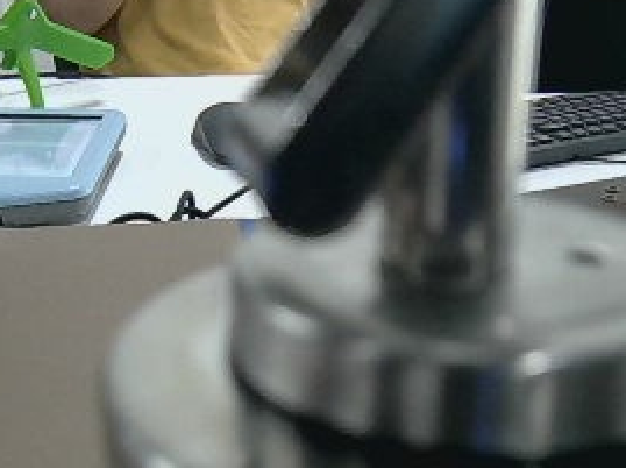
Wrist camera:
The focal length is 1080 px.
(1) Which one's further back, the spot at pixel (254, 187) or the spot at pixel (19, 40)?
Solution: The spot at pixel (19, 40)
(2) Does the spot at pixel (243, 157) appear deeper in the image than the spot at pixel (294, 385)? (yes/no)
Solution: No
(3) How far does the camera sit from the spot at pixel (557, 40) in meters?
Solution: About 0.74 metres
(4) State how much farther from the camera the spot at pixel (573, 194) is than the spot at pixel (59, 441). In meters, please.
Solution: About 0.41 metres
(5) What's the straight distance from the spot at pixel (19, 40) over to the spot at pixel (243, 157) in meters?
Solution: About 0.98 metres
